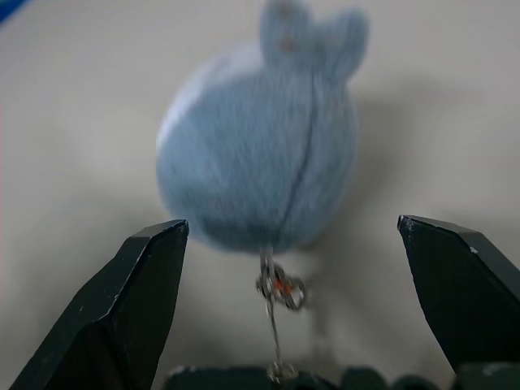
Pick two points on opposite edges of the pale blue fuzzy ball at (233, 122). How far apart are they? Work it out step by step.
Actual size: about 6.7 cm
Endpoints: (166, 116), (357, 133)
Size in the image = sqrt((357 - 166)^2 + (133 - 116)^2) = 192 px
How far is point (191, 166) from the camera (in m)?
0.106
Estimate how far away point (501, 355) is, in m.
0.064
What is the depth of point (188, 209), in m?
0.109
